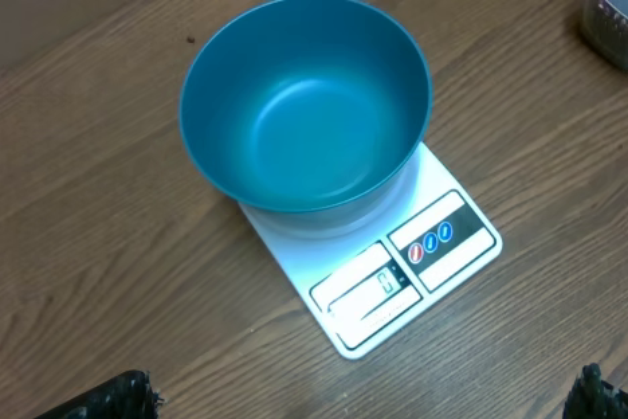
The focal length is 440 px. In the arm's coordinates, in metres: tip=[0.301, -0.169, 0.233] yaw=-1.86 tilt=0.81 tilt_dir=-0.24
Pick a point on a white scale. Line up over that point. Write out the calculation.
White scale: at (375, 262)
Going straight down, the gripper lands at: (380, 400)
Gap right in the image ≈ -0.003 m
Gap up in the image ≈ 0.099 m
Image right, in the arm's axes = (cos(yaw), sin(yaw)) = (cos(-1.86), sin(-1.86)) = (-0.285, -0.958)
Image up, in the arm's axes = (-sin(yaw), cos(yaw)) = (0.958, -0.285)
Move = gap right * image right + gap up * image up = -0.003 * (-0.285, -0.958) + 0.099 * (0.958, -0.285) = (0.096, -0.025) m
New position = tip + move = (0.301, -0.169) + (0.096, -0.025) = (0.397, -0.194) m
Length of the move = sqrt(0.096^2 + (-0.025)^2) = 0.099 m
Lined up before the move (within 0.02 m)? 0.099 >= 0.02, so no
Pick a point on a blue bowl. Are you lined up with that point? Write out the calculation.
Blue bowl: at (306, 94)
Going straight down, the gripper lands at: (380, 400)
Gap right in the image ≈ -0.058 m
Gap up in the image ≈ 0.234 m
Image right, in the arm's axes = (cos(yaw), sin(yaw)) = (cos(-1.86), sin(-1.86)) = (-0.285, -0.958)
Image up, in the arm's axes = (-sin(yaw), cos(yaw)) = (0.958, -0.285)
Move = gap right * image right + gap up * image up = -0.058 * (-0.285, -0.958) + 0.234 * (0.958, -0.285) = (0.241, -0.011) m
New position = tip + move = (0.301, -0.169) + (0.241, -0.011) = (0.542, -0.180) m
Length of the move = sqrt(0.241^2 + (-0.011)^2) = 0.241 m
Lined up (within 0.02 m)? 0.241 >= 0.02, so no
